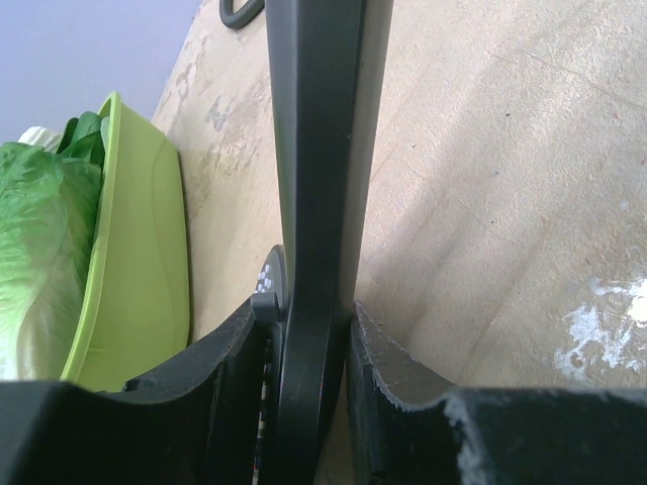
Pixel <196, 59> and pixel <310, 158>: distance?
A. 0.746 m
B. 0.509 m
B

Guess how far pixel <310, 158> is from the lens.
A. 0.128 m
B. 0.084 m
B

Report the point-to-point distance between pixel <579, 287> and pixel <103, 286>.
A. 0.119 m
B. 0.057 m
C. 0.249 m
C

